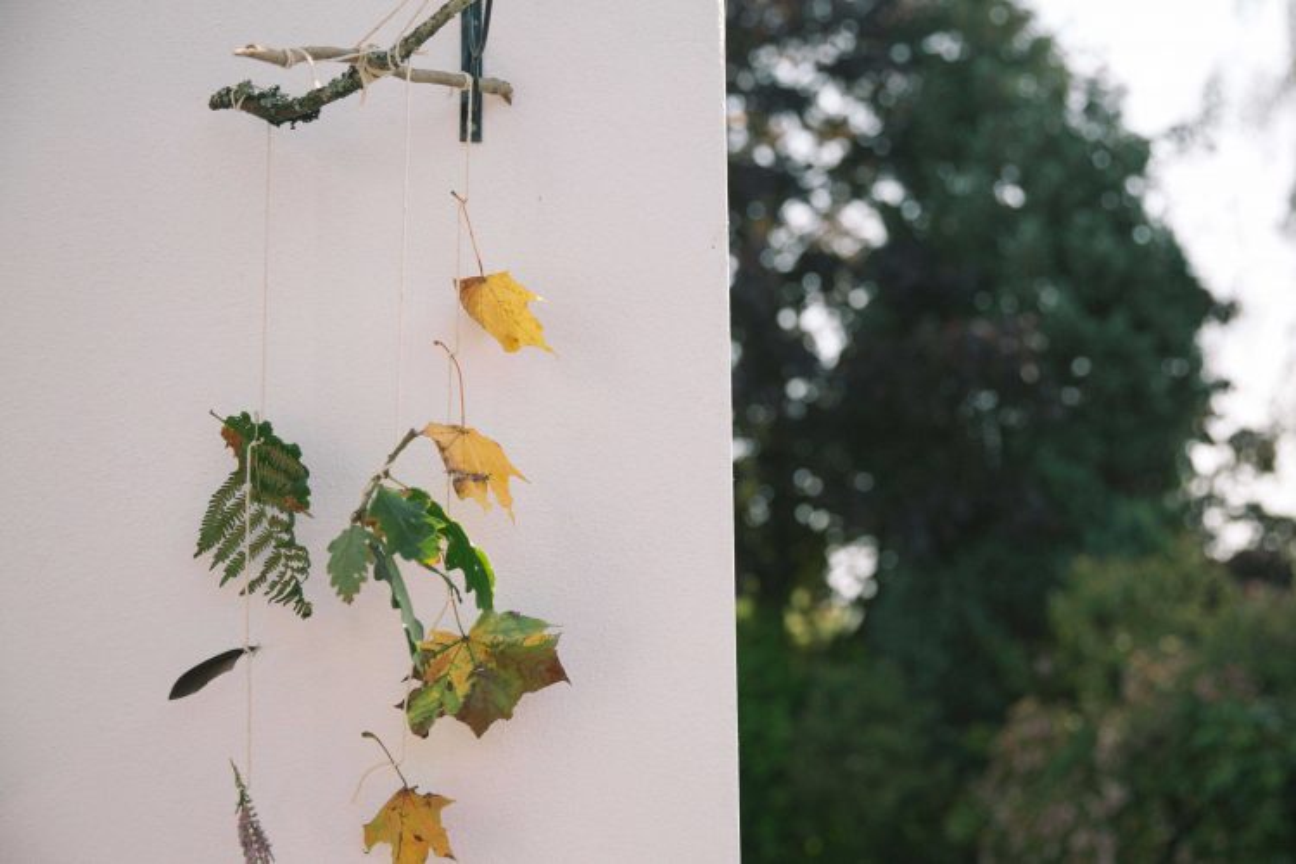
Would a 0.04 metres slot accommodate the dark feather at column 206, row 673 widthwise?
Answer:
yes
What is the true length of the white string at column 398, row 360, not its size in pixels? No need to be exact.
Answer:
0.6 metres
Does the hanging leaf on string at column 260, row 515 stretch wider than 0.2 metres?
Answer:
no
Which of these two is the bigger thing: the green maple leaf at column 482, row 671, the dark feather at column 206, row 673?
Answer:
the green maple leaf
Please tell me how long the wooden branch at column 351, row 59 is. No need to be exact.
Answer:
0.2 metres
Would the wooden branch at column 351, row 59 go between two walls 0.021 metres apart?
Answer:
yes
